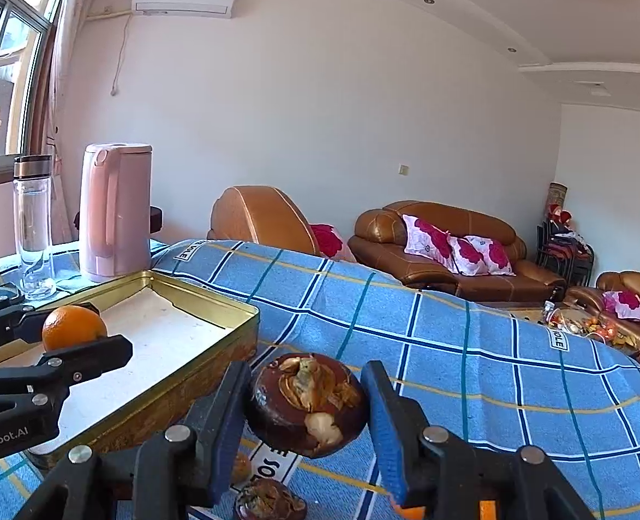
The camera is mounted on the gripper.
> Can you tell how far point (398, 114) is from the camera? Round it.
2.8 metres.
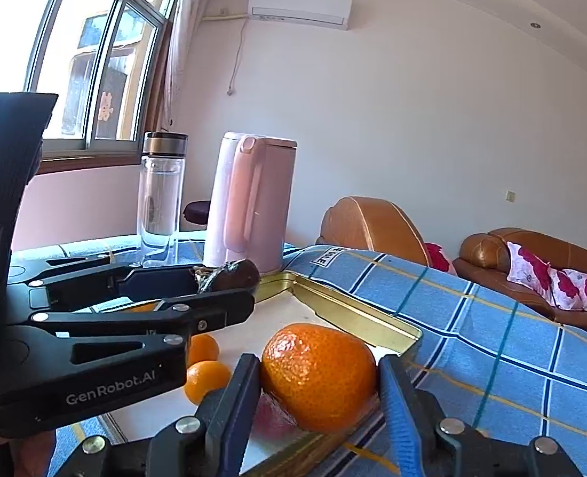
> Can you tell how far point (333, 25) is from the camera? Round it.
2.2 metres.
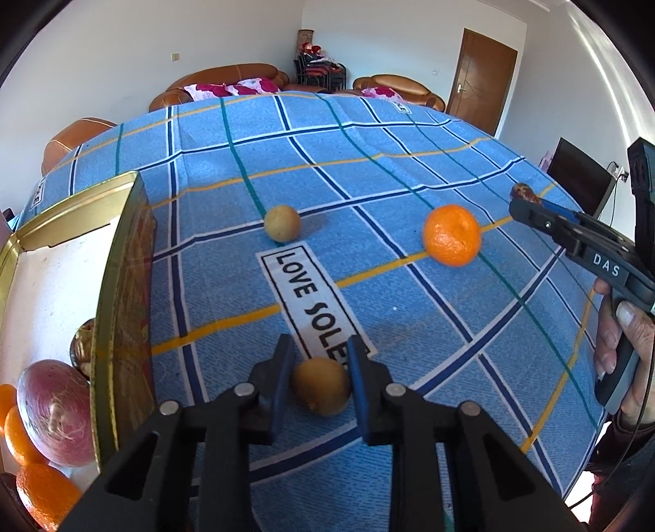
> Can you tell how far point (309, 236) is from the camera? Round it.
0.2 metres.
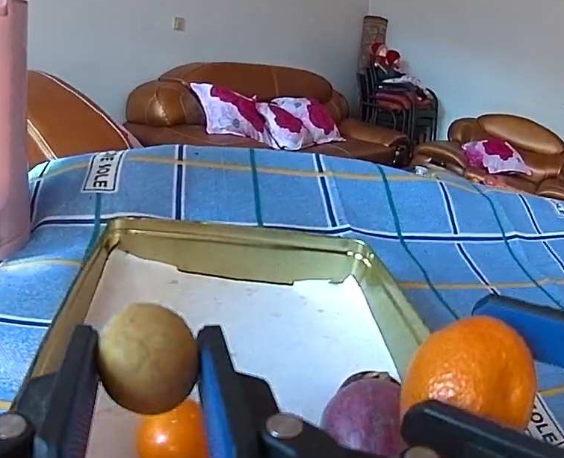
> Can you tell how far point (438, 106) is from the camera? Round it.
4.3 metres.
